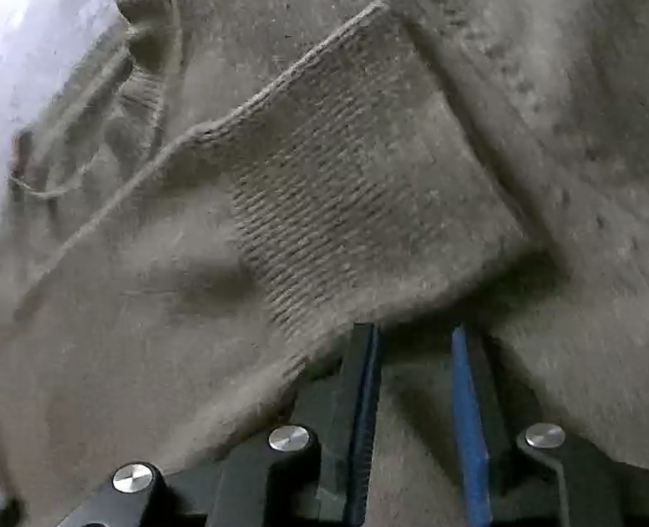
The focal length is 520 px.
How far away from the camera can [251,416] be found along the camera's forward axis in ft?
0.469

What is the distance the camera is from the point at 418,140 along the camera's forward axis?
0.118 meters

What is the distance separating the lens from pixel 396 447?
0.122m

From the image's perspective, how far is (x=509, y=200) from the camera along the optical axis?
0.348ft

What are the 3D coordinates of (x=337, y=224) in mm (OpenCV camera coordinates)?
(3, -10, 131)

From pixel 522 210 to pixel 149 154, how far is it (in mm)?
134

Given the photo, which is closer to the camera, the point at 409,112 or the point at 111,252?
the point at 409,112

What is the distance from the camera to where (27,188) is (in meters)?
0.248

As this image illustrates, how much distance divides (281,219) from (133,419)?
0.342 feet

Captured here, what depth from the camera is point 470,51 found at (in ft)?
0.381

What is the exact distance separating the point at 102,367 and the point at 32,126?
145mm

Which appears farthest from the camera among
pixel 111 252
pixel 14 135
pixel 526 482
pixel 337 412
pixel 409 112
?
pixel 14 135

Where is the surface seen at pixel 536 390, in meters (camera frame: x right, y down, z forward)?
(0.044, 0.028, 0.102)

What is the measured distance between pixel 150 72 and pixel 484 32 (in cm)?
13.0

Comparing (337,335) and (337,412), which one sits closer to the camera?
(337,412)

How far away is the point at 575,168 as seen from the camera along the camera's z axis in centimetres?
10.3

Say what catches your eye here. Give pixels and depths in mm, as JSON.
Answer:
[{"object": "ribbed sleeve cuff", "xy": [341, 175], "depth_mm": 131}]

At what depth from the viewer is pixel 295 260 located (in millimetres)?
139
